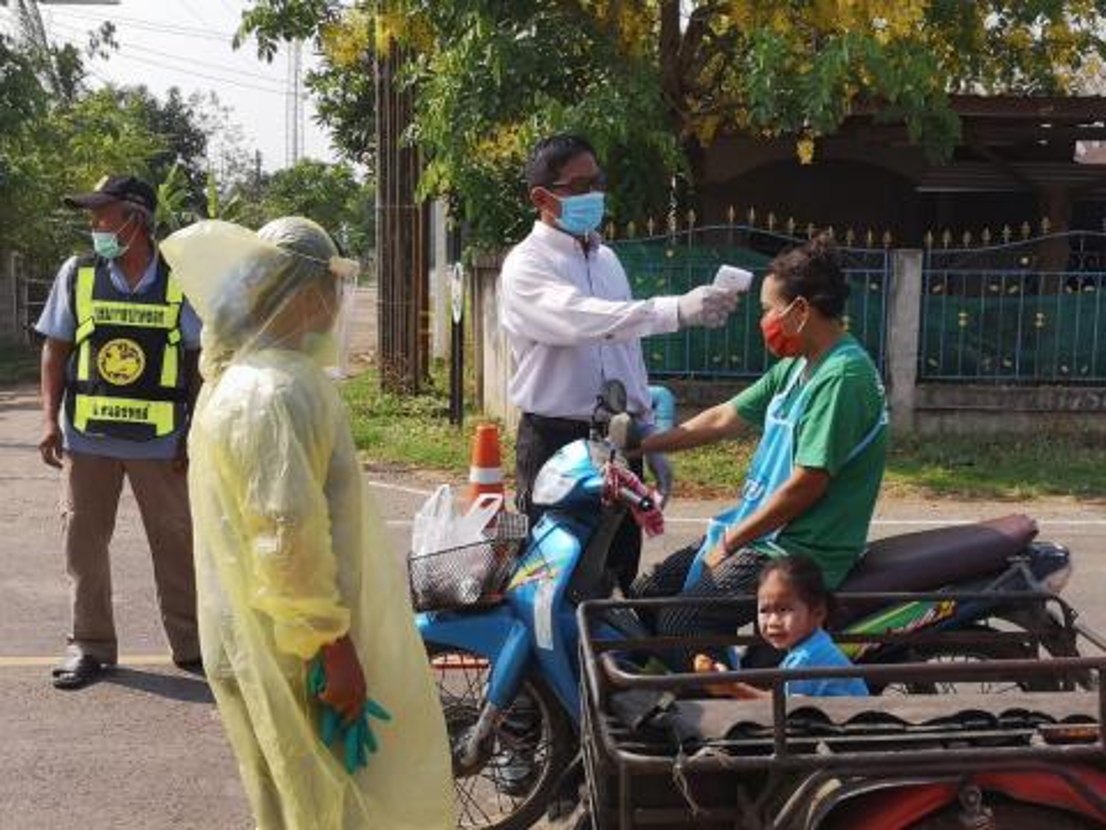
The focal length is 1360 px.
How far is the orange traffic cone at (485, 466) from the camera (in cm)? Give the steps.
Opposite edges: (485, 422), (485, 494)
Actual span ≈ 31.1 cm
Span in the image = 494 - 422 = 72 px
Depth = focal length · actual span / span in the image = 1360 · 31.1 / 72 = 587.4 cm
